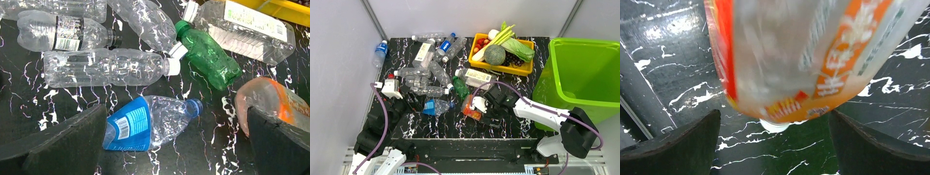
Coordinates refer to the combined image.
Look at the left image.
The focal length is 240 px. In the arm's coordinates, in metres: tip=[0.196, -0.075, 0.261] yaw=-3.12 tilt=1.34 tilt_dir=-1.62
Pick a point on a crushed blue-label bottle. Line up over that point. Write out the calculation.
Crushed blue-label bottle: pixel (144, 122)
Spot straight below the gripper: (125, 162)
Offset right in the image ≈ 0.014 m
Offset up in the image ≈ 0.049 m
Image right, in the arm's axes = (cos(yaw), sin(yaw)) = (cos(-3.12), sin(-3.12)) = (-1.000, -0.022)
Image up, in the arm's axes = (-sin(yaw), cos(yaw)) = (0.022, -1.000)
Move = offset right · image right + offset up · image up = 0.014 · (-1.000, -0.022) + 0.049 · (0.022, -1.000) = (-0.013, -0.049) m
Target = tip + move = (0.196, -0.075) + (-0.013, -0.049) = (0.183, -0.124) m
Length of the move = √((-0.013)² + (-0.049)²) = 0.051 m
Already lined up (within 0.02 m)? 0.051 ≥ 0.02, so no
